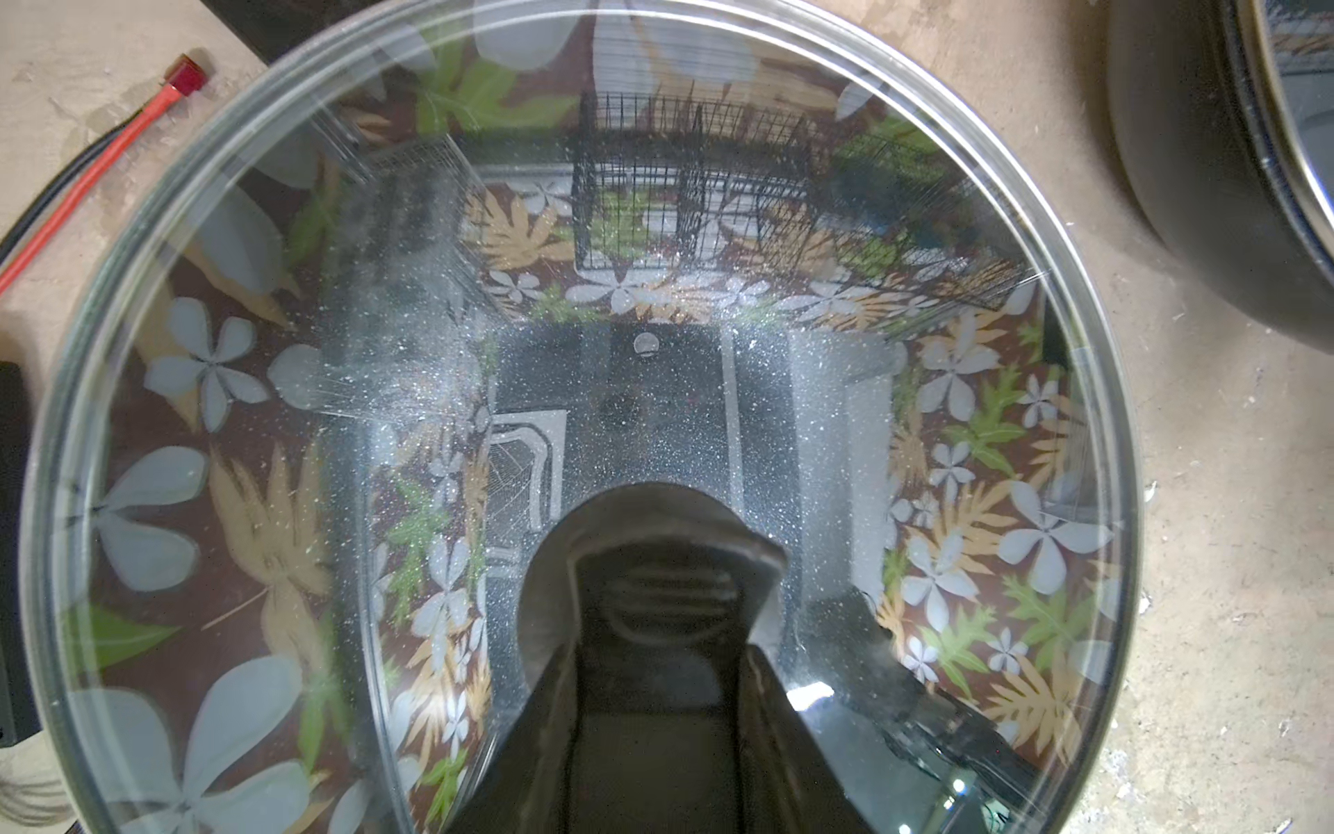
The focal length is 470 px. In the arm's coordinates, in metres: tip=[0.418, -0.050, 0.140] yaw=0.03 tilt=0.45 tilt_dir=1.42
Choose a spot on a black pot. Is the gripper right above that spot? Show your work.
Black pot: at (1174, 62)
Spot straight below the gripper: (663, 673)
Offset right in the image ≈ 0.183 m
Offset up in the image ≈ 0.160 m
Image right, in the arm's axes = (cos(yaw), sin(yaw)) = (cos(0.03), sin(0.03)) = (1.000, 0.030)
Image up, in the arm's axes = (-sin(yaw), cos(yaw)) = (-0.030, 1.000)
Move = offset right × image right + offset up × image up = 0.183 × (1.000, 0.030) + 0.160 × (-0.030, 1.000) = (0.178, 0.165) m
New position = tip + move = (0.418, -0.050) + (0.178, 0.165) = (0.596, 0.115) m
Length of the move = √(0.178² + 0.165²) = 0.243 m
Lined up (within 0.02 m)? 0.243 ≥ 0.02, so no
